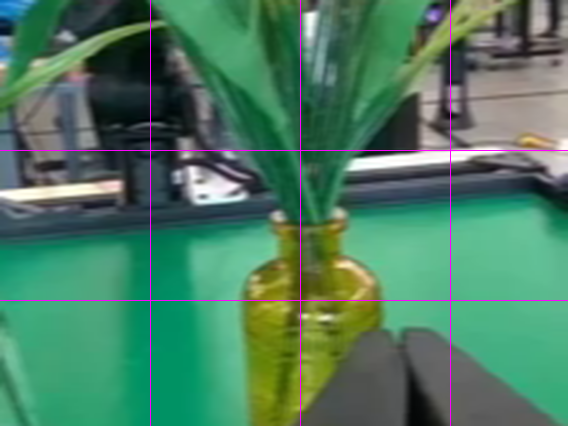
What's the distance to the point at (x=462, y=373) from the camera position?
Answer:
Approximately 8.8 centimetres.
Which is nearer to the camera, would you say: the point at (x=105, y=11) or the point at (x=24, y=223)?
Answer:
The point at (x=105, y=11).
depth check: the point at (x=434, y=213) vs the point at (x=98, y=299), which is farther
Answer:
The point at (x=434, y=213).
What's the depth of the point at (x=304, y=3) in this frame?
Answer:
Approximately 28.4 centimetres.
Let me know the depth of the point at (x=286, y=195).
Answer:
Approximately 30.4 centimetres.
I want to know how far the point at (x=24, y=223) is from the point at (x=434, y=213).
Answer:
Approximately 36.8 centimetres.
